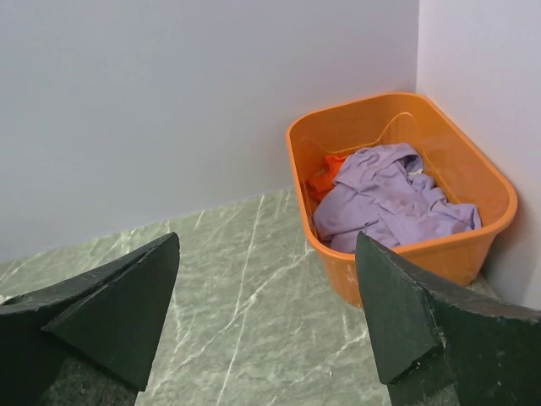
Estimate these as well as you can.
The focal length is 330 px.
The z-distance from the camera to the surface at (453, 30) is 19.3 inches.
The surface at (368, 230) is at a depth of 22.0 inches.
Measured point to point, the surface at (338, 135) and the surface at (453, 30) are 11.2 inches apart.
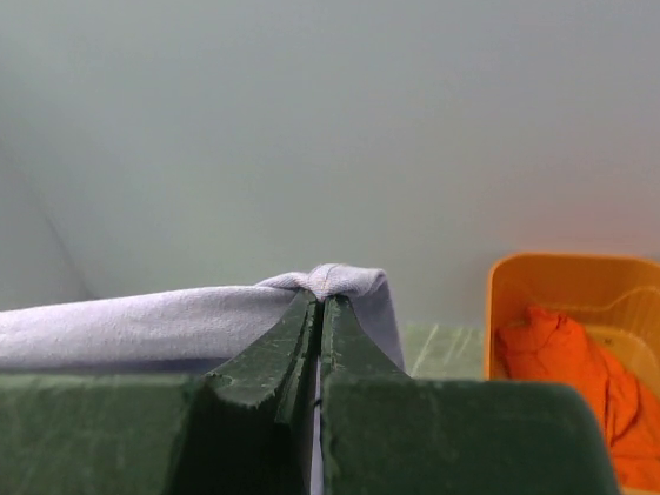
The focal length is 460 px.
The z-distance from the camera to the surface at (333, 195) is 30.3 inches.
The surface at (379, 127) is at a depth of 26.6 inches.
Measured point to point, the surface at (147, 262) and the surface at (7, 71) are 16.8 inches apart.
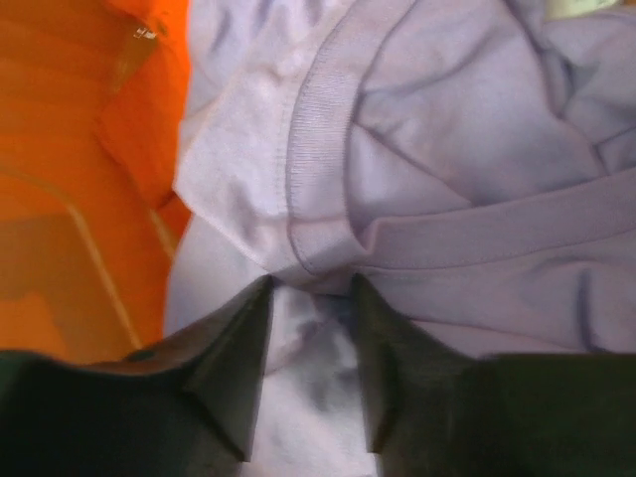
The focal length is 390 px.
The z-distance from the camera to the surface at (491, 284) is 5.1 inches.
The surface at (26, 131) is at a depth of 6.5 inches.
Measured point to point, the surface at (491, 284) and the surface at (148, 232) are 6.6 inches apart.
